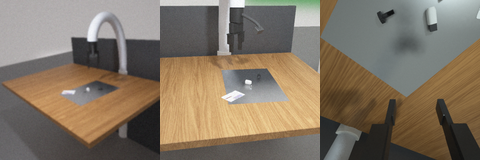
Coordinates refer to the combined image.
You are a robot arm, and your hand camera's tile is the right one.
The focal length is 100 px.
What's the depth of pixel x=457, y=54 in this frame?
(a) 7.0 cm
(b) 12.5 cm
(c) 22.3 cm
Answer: (c) 22.3 cm
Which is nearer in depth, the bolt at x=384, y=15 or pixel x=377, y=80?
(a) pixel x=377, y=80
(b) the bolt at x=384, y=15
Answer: (b) the bolt at x=384, y=15
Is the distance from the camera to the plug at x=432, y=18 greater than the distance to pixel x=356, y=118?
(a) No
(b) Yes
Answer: (a) No
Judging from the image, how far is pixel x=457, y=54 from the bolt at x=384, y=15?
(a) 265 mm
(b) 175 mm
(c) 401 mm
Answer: (b) 175 mm
